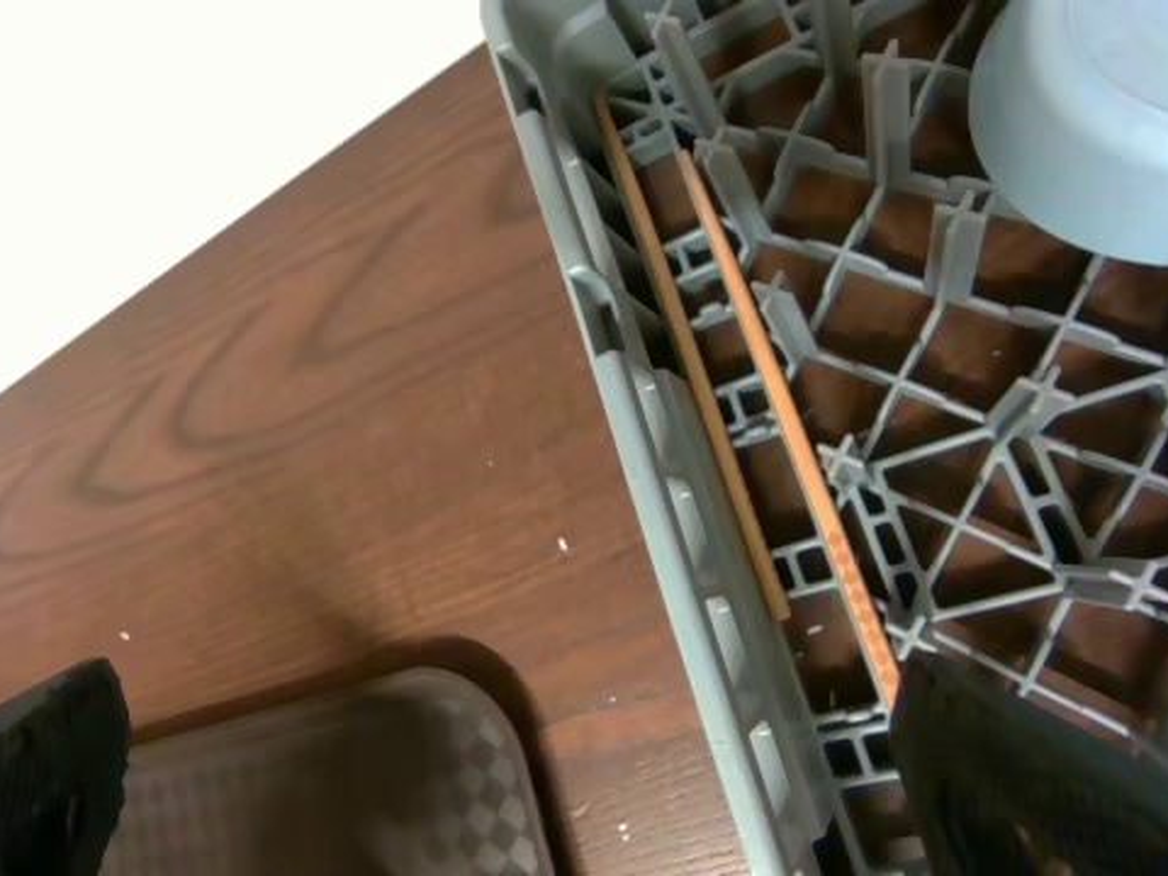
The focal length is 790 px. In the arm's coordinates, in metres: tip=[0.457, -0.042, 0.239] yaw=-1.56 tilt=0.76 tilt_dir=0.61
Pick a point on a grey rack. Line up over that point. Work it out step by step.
Grey rack: at (772, 750)
Where the gripper would land: (769, 629)
Error right in the picture ≈ 0.005 m
Error up in the picture ≈ -0.034 m
Picture right, in the arm's axes = (cos(yaw), sin(yaw)) = (cos(-1.56), sin(-1.56)) = (0.011, -1.000)
Picture up, in the arm's axes = (-sin(yaw), cos(yaw)) = (1.000, 0.011)
Move = error right · picture right + error up · picture up = 0.005 · (0.011, -1.000) + (-0.034) · (1.000, 0.011) = (-0.034, -0.005) m
New position = tip + move = (0.457, -0.042) + (-0.034, -0.005) = (0.423, -0.047) m
Distance to move = √((-0.034)² + (-0.005)²) = 0.034 m
Already lined up (within 0.02 m)? 0.034 ≥ 0.02, so no
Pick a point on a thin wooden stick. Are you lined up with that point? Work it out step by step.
Thin wooden stick: at (641, 222)
Where the gripper would land: (769, 629)
Error right in the picture ≈ -0.046 m
Error up in the picture ≈ 0.167 m
Picture right, in the arm's axes = (cos(yaw), sin(yaw)) = (cos(-1.56), sin(-1.56)) = (0.011, -1.000)
Picture up, in the arm's axes = (-sin(yaw), cos(yaw)) = (1.000, 0.011)
Move = error right · picture right + error up · picture up = -0.046 · (0.011, -1.000) + 0.167 · (1.000, 0.011) = (0.166, 0.048) m
New position = tip + move = (0.457, -0.042) + (0.166, 0.048) = (0.623, 0.006) m
Distance to move = √(0.166² + 0.048²) = 0.173 m
Lined up (within 0.02 m)? 0.173 ≥ 0.02, so no
